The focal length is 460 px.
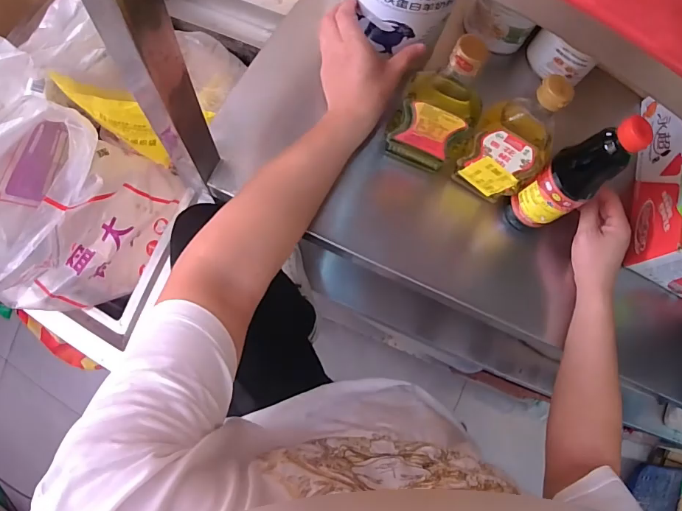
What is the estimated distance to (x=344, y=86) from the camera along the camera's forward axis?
18.95 inches

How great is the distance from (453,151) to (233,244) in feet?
0.97

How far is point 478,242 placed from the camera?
1.961ft

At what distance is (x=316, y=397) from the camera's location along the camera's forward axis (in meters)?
0.56

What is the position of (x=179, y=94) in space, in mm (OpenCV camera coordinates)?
(-142, -138, 358)

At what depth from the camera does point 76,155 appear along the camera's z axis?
0.48 m

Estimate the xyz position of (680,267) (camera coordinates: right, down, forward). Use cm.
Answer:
(43.9, 1.9, 47.0)

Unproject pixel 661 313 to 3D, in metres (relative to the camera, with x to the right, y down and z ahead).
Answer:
(0.508, 0.097, 0.589)

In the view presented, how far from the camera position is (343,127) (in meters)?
0.47

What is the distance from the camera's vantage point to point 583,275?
49.3 cm

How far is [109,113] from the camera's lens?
0.58m

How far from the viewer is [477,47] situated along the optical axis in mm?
336

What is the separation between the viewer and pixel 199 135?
0.44 meters

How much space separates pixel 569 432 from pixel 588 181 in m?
0.28
